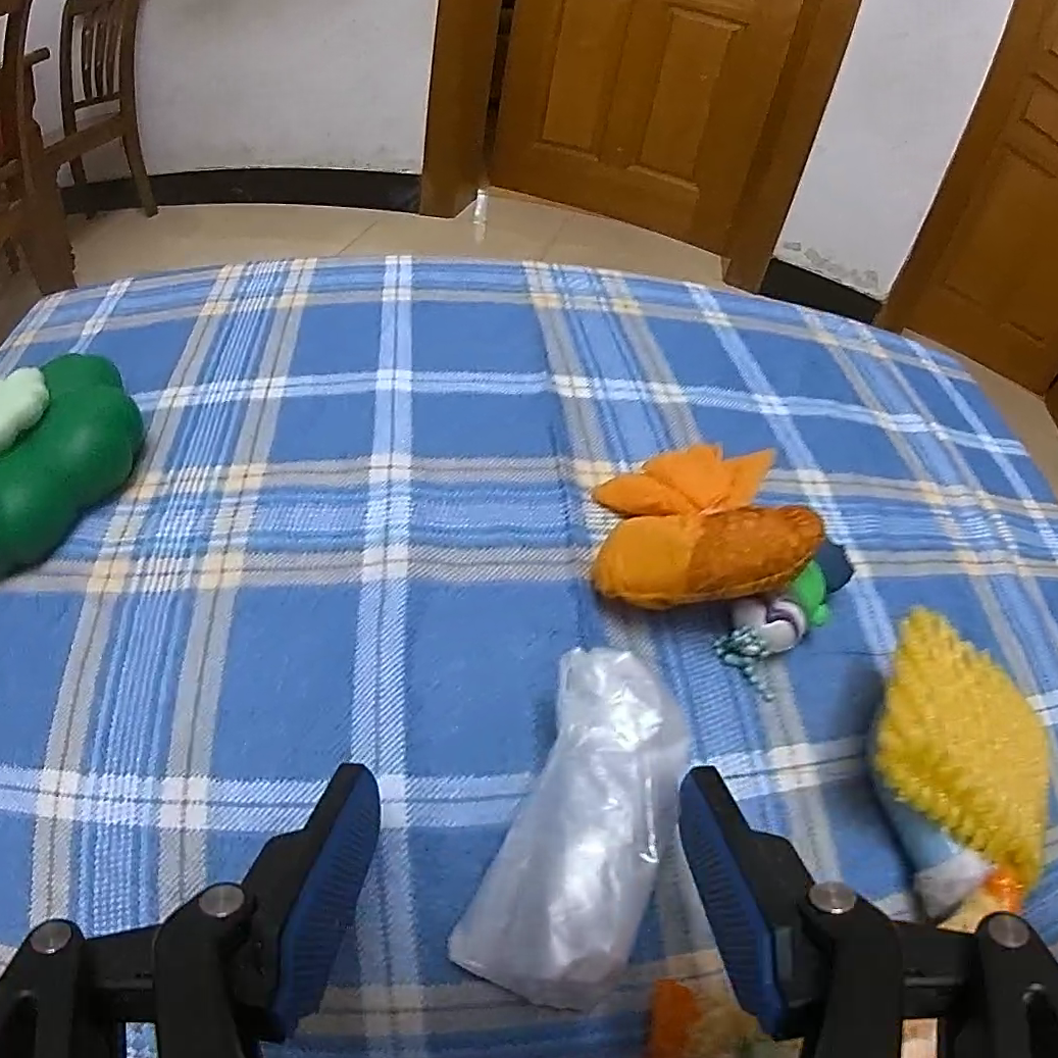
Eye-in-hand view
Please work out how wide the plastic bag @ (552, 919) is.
2.9 centimeters
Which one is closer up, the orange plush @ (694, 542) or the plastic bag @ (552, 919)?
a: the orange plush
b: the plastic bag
b: the plastic bag
